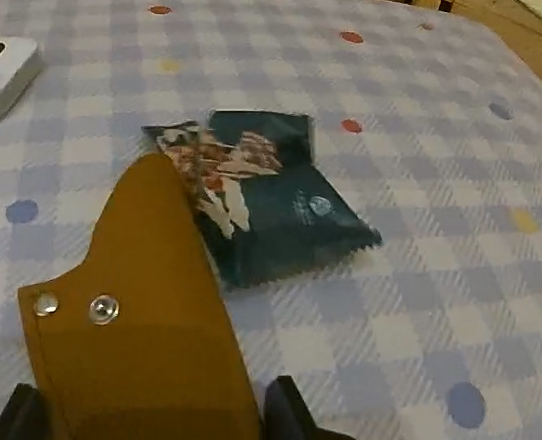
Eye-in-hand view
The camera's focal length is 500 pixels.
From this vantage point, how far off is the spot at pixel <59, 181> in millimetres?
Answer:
167 millimetres.
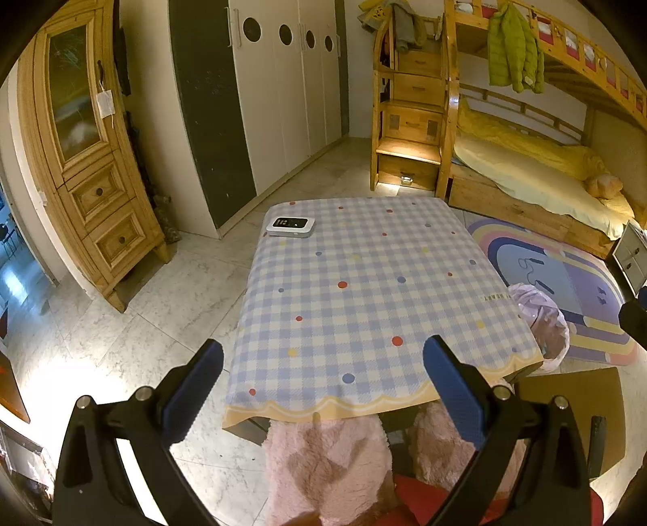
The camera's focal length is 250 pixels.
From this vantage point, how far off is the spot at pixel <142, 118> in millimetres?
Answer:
816 millimetres.
